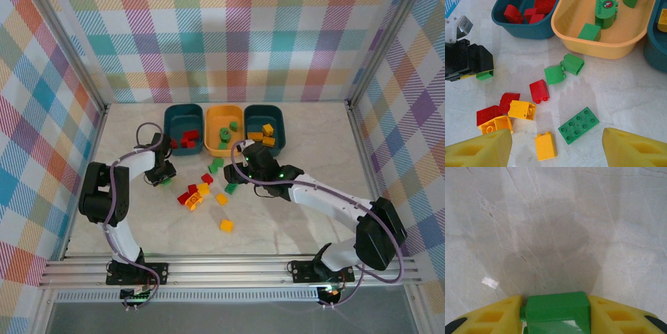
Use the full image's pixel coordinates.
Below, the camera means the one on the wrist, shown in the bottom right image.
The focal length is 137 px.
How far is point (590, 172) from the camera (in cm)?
7.6
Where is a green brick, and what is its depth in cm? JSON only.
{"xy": [556, 309], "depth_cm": 8.1}
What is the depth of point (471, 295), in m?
0.09
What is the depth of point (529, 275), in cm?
8.9
